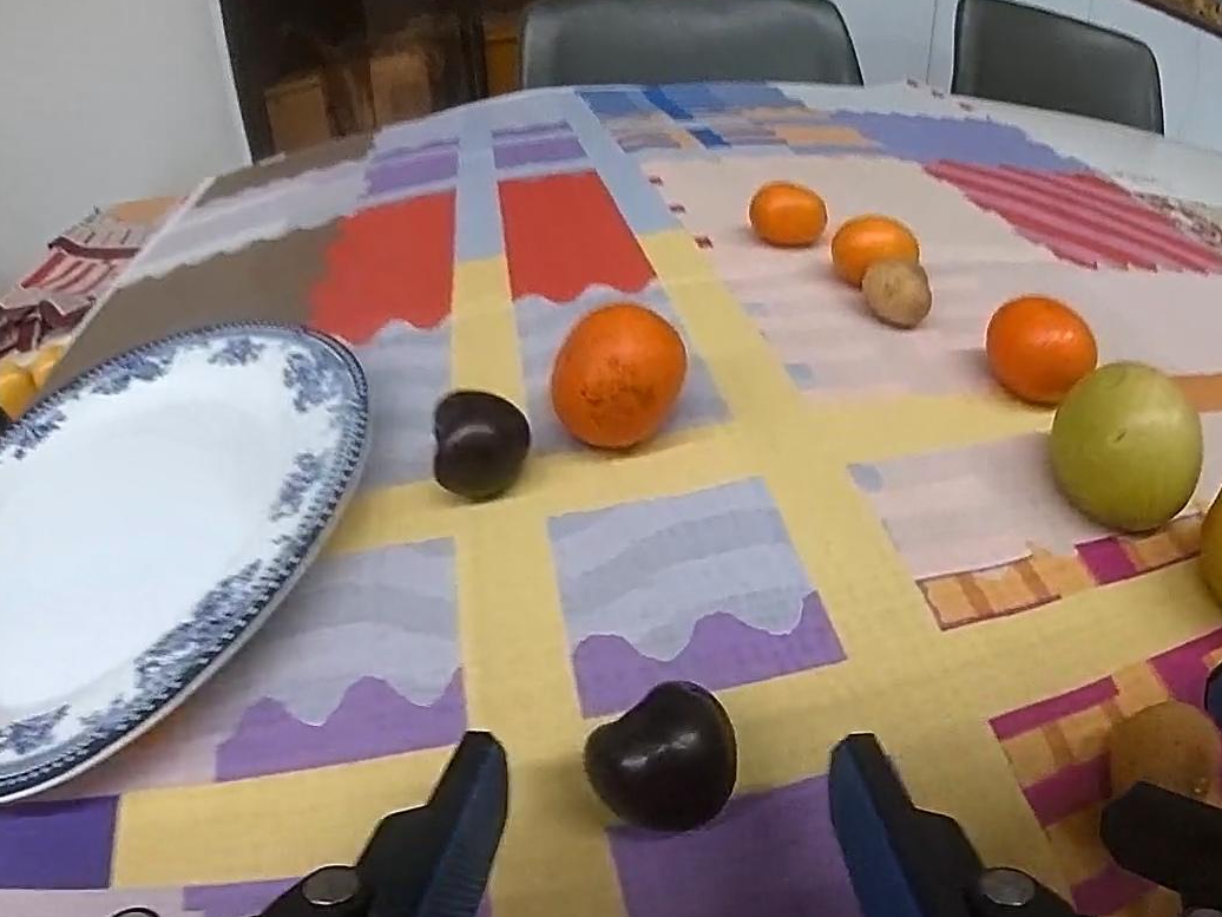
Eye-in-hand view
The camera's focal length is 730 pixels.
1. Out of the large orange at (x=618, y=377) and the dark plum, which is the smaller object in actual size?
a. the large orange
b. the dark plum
b
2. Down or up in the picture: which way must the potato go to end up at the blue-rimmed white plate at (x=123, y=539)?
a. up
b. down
b
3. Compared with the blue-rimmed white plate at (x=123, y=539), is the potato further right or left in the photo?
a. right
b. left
a
